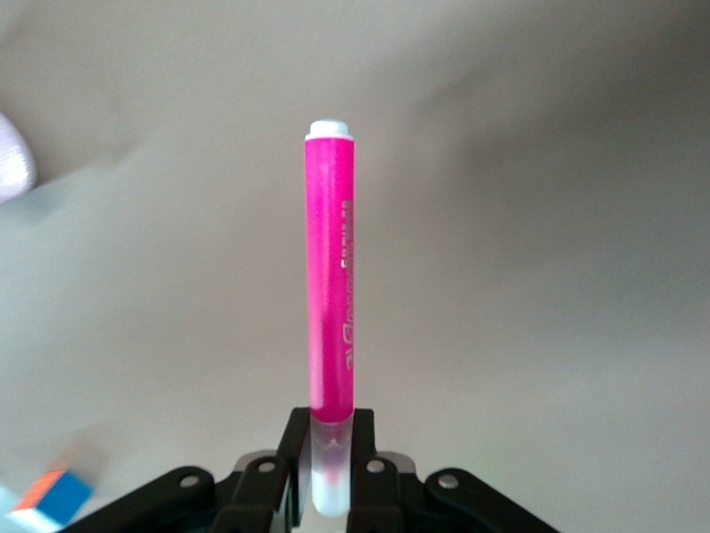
Prompt: Tell me which of the pink marker near <332, 300> and the spot at <271, 338> sits nearer to the lens. Answer in a sentence.
Response: For the pink marker near <332, 300> versus the spot at <271, 338>, closer to the camera is the pink marker near <332, 300>.

Prompt: which is nearer, the spot at <3, 272> or the spot at <7, 351>
Answer in a sentence.
Response: The nearer to the camera, of the spot at <3, 272> and the spot at <7, 351>, is the spot at <3, 272>.

Prompt: What depth does the camera see the spot at <636, 197> at? Answer in a sentence.
Response: Relative to the camera, the spot at <636, 197> sits at a depth of 23.4cm.

Prompt: Distance from camera to the spot at <514, 231>: does it exceed 10cm? True or false?
Response: true

Prompt: Checking: how far is the spot at <453, 298> from my camera right now? Answer in a sentence.
Response: Relative to the camera, the spot at <453, 298> sits at a depth of 30.0cm.

